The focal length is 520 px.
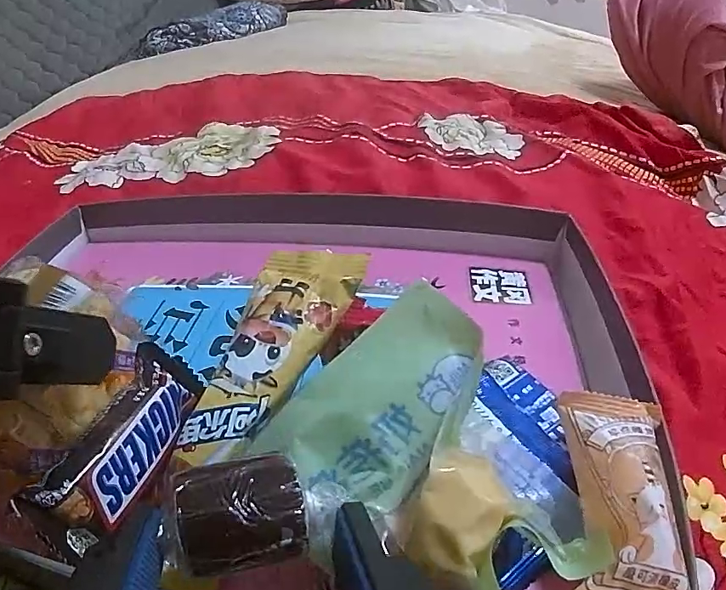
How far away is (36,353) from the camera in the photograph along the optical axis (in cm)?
9.8

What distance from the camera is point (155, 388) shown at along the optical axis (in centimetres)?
15.5

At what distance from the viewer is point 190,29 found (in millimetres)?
1082

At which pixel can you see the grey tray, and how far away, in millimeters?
(594, 265), 231 millimeters

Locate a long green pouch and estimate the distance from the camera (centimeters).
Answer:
[386, 401], 13.8 centimeters

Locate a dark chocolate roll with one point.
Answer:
[241, 512]

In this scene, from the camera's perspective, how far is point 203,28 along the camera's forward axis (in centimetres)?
109.3

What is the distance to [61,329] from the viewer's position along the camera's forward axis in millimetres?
106

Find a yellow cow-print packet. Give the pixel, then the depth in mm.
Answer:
(267, 333), 155 mm

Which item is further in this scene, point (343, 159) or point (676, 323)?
point (343, 159)

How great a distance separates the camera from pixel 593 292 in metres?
0.225

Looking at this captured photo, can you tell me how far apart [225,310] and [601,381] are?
17.2 cm

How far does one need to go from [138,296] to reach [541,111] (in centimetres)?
42.1

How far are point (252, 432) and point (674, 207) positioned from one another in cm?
37.2

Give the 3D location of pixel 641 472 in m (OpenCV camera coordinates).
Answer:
(0.074, 0.041, 0.115)

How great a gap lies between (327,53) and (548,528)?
87.5 cm

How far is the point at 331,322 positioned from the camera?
0.527 ft

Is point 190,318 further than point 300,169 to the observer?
No

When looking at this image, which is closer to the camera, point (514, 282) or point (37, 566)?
point (37, 566)

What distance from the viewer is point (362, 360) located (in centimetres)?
14.5

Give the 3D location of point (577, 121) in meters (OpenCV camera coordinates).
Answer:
(0.210, -0.169, 0.452)

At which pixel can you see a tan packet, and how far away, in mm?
(628, 512), 108 mm
